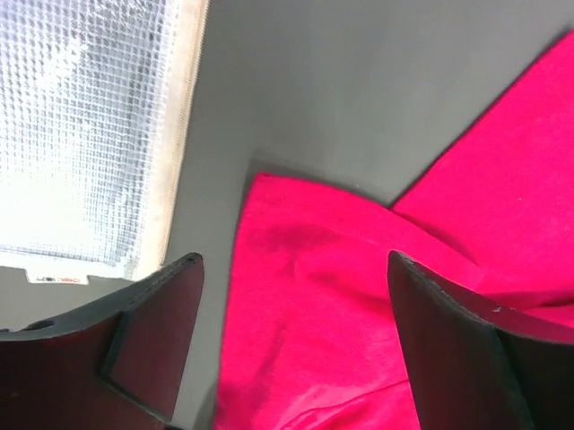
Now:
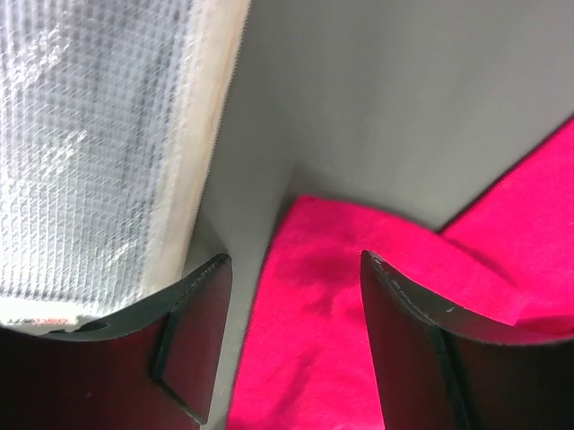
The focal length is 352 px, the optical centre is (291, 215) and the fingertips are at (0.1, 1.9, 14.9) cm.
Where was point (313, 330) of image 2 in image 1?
[284, 295]
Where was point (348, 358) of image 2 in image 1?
[317, 322]
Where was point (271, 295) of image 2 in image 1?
[245, 262]
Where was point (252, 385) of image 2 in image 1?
[237, 350]
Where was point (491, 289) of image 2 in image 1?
[444, 260]
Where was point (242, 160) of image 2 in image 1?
[210, 145]
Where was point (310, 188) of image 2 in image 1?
[268, 166]
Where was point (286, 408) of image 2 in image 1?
[267, 369]
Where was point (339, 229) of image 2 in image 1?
[298, 203]
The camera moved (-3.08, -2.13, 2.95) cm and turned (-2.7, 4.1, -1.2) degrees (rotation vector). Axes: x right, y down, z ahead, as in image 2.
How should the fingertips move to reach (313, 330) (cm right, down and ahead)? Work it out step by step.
Match in image 1: (284, 295)
Lens distortion: small
Without the rotation = (284, 295) rotated by (2.7, -4.1, 1.2) degrees = (257, 278)
Disparity in x = 257 - 313 = -56 px
Pixels from centre = 257 - 291 = -34 px
Depth = (focal length * move right - pixels from centre * move ahead) / disparity = (352 * (-3.08) - (-34) * 2.95) / (-56) = (-1084.16 - (-100.3)) / (-56) = -983.86 / (-56) = 17.6 cm
Right of the camera = (x - centre x) * depth / focal length = (313 - 291) * 17.6 / 352 = 1.1 cm
Down from the camera = (y - centre y) * depth / focal length = (330 - 215) * 17.6 / 352 = 5.8 cm
Offset = (right, down, depth) - fingertips = (1.1, 5.8, 17.6) - (0.1, 1.9, 14.9) = (1.0, 3.9, 2.7) cm
Would closing now pinch that exact spot? no
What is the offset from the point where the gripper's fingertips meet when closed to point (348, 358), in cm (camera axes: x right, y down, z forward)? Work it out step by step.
Match in image 1: (317, 322)
Lens distortion: small
Without the rotation = (317, 322) rotated by (2.7, -4.1, 1.2) degrees = (290, 304)
Disparity in x = 290 - 348 = -58 px
Pixels from centre = 290 - 291 = -1 px
Depth = (focal length * move right - pixels from centre * move ahead) / disparity = (352 * (-3.08) - (-1) * 2.95) / (-58) = (-1084.16 - (-2.95)) / (-58) = -1081.21 / (-58) = 18.6 cm
Right of the camera = (x - centre x) * depth / focal length = (348 - 291) * 18.6 / 352 = 3.0 cm
Down from the camera = (y - centre y) * depth / focal length = (358 - 215) * 18.6 / 352 = 7.6 cm
Offset = (right, down, depth) - fingertips = (3.0, 7.6, 18.6) - (0.1, 1.9, 14.9) = (2.9, 5.7, 3.7) cm
Would closing now pinch that exact spot? no
